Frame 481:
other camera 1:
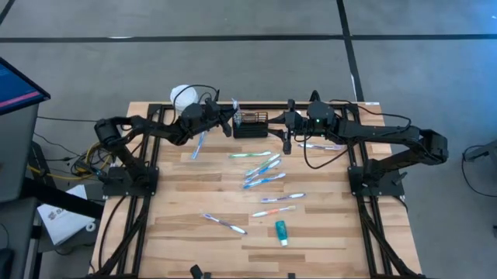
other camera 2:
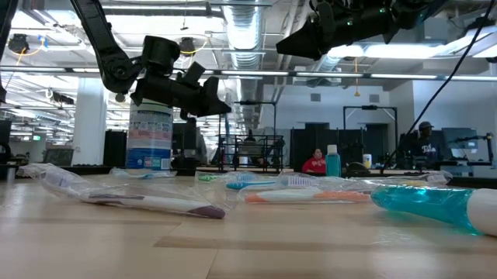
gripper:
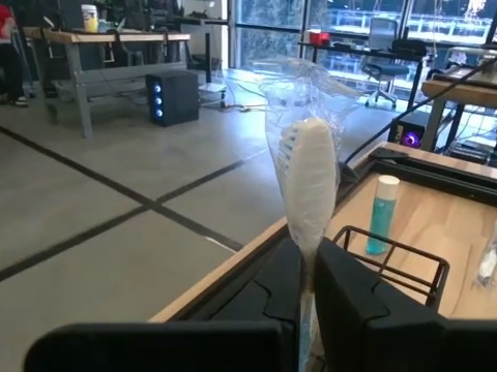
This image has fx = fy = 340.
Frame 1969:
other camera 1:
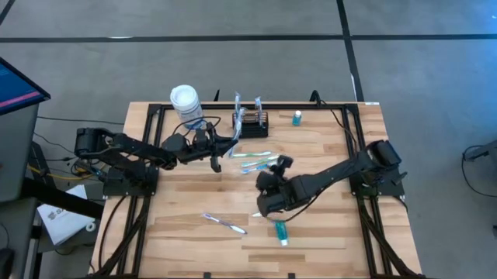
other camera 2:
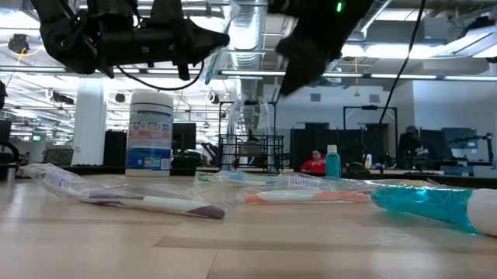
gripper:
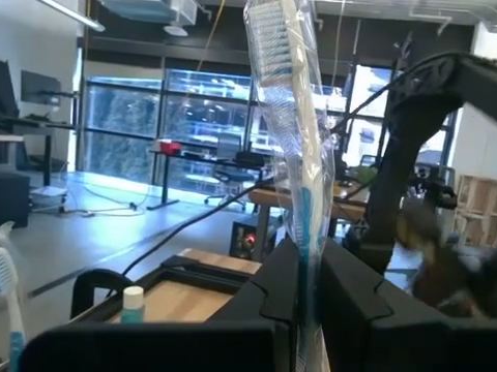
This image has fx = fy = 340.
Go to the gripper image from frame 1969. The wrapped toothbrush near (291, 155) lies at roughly 0.3 ft from the camera.
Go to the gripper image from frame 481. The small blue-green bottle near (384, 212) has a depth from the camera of 1.2 ft.
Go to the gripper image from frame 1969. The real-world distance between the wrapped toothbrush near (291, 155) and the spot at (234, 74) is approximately 16.3 ft.
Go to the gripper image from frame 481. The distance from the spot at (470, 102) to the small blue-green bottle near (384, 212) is 4.9 ft.
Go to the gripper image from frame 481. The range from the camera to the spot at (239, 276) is 1.0 ft.
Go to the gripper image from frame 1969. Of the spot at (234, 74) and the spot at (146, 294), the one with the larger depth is the spot at (234, 74).
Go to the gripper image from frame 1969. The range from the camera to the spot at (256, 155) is 13.6 ft.
